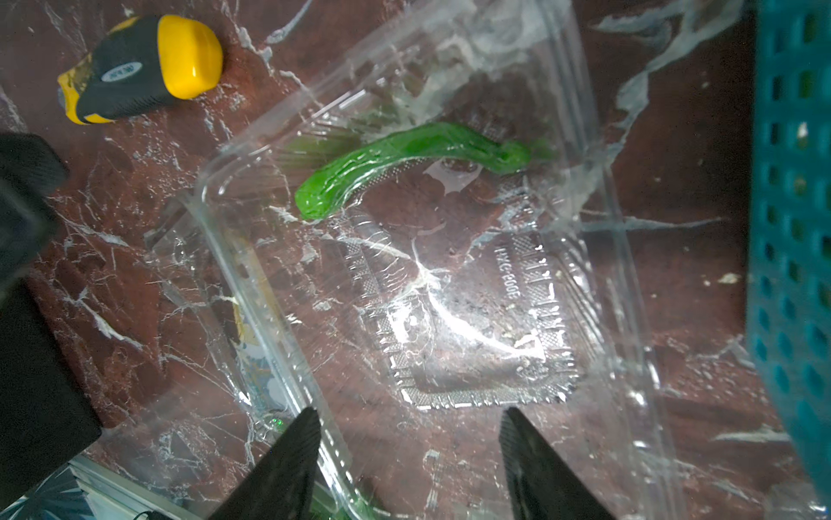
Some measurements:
If things can only be pushed leftward in the camera's view, which of the yellow-and-black tool handle at pixel 154,63 or the small green pepper at pixel 434,139 should be pushed to widen the gap between them?
the yellow-and-black tool handle

Passing an item from the spot of the yellow-and-black tool handle at pixel 154,63 to the spot of the small green pepper at pixel 434,139, which image direction does it move: left or right?
right

